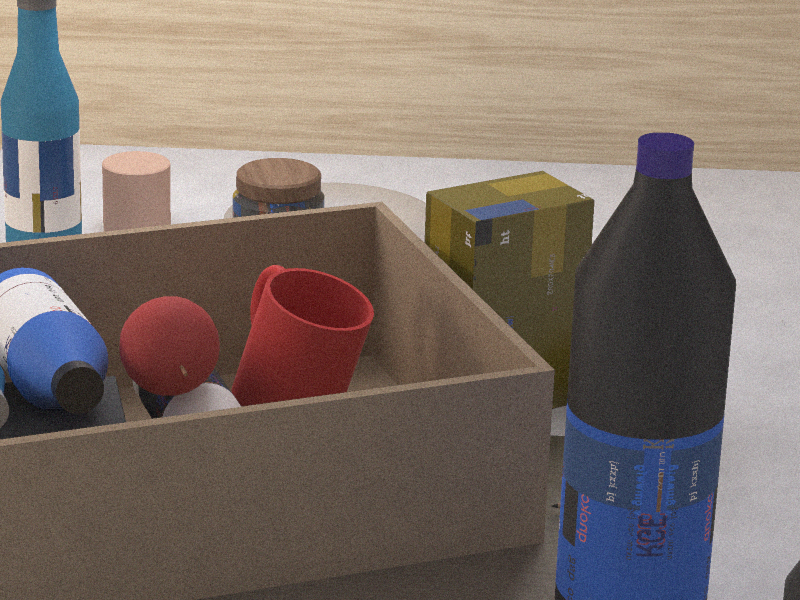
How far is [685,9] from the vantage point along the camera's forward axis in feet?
6.899

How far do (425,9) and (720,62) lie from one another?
0.265 metres

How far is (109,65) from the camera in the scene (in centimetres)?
213.9

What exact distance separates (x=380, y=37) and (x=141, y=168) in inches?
11.58

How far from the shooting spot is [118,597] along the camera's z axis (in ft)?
4.641

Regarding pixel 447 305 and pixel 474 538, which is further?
pixel 447 305

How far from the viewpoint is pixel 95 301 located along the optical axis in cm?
166.0

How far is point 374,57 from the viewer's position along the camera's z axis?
212.9 cm

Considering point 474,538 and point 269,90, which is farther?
point 269,90

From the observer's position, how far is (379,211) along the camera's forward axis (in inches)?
67.12

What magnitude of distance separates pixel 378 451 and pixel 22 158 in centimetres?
52.5

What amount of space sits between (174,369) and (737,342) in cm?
51.5

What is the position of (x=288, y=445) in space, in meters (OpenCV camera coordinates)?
(-0.066, 0.086, 1.417)

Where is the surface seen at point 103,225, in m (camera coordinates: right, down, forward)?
(-0.243, -0.061, 1.965)

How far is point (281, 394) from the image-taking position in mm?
1558

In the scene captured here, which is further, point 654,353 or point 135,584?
point 135,584

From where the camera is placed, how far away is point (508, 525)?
58.94 inches

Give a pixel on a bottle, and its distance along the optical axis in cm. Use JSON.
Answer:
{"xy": [49, 344], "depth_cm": 147.6}
